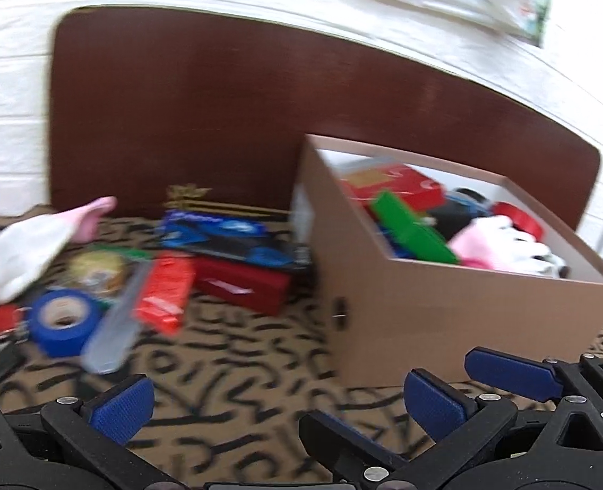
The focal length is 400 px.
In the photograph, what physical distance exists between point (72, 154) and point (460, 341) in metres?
0.450

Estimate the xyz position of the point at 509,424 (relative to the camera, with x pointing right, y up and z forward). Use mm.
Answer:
(50, -41, 78)

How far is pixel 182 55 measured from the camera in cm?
38.7

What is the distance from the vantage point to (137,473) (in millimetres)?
58

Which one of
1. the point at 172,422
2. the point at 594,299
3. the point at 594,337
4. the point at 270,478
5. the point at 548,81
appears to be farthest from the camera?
the point at 548,81

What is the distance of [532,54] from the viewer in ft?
1.630

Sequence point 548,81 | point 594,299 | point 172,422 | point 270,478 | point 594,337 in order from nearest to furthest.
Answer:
point 270,478 < point 172,422 < point 594,299 < point 594,337 < point 548,81

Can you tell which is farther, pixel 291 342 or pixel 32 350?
pixel 291 342

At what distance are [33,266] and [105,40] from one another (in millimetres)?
256

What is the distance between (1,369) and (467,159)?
57.7cm

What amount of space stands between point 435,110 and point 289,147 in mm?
198

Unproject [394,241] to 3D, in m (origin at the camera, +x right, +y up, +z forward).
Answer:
(0.068, 0.003, 0.286)

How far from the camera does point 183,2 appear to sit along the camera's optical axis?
14.68 inches

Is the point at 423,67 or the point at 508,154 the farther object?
the point at 508,154

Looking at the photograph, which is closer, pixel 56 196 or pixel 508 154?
pixel 56 196

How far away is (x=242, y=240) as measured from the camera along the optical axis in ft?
1.209

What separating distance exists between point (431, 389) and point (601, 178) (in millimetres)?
828

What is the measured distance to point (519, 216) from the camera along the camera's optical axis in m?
0.400

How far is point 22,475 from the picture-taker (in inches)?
1.94

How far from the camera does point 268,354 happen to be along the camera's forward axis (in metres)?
0.299

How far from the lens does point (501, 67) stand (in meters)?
0.499

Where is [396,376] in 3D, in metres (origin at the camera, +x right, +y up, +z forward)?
(0.075, -0.101, 0.291)

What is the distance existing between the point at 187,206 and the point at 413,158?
0.947ft
